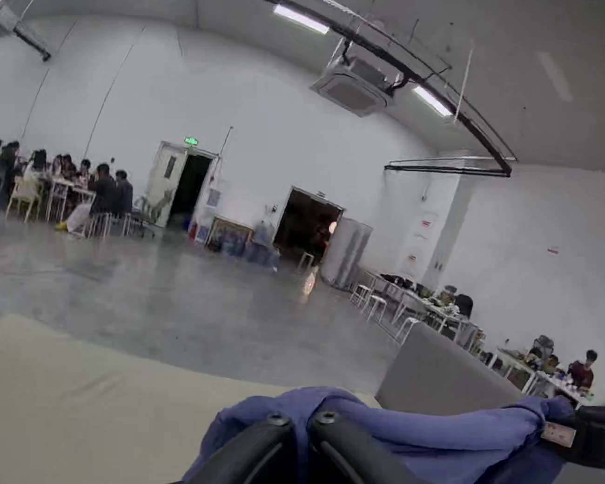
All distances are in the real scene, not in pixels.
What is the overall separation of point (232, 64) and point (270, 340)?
660.9 centimetres

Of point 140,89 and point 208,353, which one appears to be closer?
point 208,353

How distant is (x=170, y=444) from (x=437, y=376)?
3.587ft

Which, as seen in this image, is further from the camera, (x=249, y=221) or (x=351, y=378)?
(x=249, y=221)

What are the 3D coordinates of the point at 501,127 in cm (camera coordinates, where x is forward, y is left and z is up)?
(468.6, -450.3, 283.4)

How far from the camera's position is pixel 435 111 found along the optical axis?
5.946 meters

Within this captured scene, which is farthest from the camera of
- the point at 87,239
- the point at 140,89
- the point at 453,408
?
the point at 140,89

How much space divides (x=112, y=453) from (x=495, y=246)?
788.1 cm

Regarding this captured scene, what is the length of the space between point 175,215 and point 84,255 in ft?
12.227

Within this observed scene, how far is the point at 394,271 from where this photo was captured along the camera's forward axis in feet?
27.376

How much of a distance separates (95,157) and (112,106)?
1364 millimetres

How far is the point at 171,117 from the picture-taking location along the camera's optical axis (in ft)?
18.388

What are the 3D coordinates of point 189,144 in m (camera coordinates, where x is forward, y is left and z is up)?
(5.874, 2.693, 2.436)

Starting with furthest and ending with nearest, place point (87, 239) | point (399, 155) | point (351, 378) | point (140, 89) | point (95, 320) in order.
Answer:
point (399, 155), point (140, 89), point (87, 239), point (351, 378), point (95, 320)

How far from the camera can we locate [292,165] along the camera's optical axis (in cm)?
680.4

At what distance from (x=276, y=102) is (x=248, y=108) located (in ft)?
2.391

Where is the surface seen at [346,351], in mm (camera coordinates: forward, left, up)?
(3123, -572, -1375)

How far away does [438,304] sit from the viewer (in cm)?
469.9

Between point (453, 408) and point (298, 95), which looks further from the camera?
point (298, 95)

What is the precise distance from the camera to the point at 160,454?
1.719 feet

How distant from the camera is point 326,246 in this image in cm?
793.3

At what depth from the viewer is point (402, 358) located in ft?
3.949

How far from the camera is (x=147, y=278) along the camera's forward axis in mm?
2976
